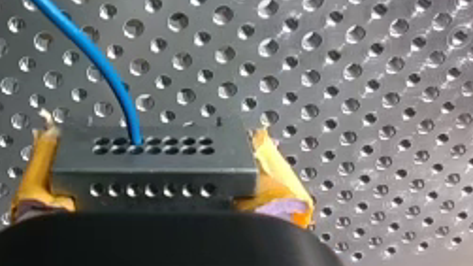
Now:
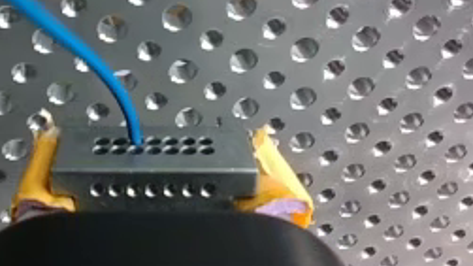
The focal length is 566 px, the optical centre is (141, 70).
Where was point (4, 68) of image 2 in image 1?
[24, 97]
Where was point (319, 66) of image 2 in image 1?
[239, 102]
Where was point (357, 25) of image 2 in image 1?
[262, 75]
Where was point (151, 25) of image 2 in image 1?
[122, 71]
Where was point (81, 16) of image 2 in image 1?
[76, 64]
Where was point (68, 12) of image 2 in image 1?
[68, 61]
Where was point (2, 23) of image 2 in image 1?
[24, 68]
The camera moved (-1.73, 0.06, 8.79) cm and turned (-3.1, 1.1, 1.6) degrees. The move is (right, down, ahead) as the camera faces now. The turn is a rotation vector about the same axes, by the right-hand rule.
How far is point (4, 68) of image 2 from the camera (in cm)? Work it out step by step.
In image 1: (24, 97)
Lens distortion: small
Without the rotation = (24, 97) rotated by (3.1, -1.1, -1.6) degrees = (13, 70)
Parallax in x = 13 - 4 = 9 px, too small to triangulate
Depth: about 17.7 cm
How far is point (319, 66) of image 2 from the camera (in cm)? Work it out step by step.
In image 1: (239, 102)
Lens distortion: small
Without the rotation = (239, 102) rotated by (3.1, -1.1, -1.6) degrees = (228, 69)
Parallax in x = 228 - 319 = -91 px
Pixels from centre = 228 - 141 = 87 px
Depth = (focal length * move right - pixels from centre * move ahead) / parallax = (566 * (-1.73) - 87 * 8.79) / (-91) = (-979.18 - 764.73) / (-91) = -1743.91 / (-91) = 19.2 cm
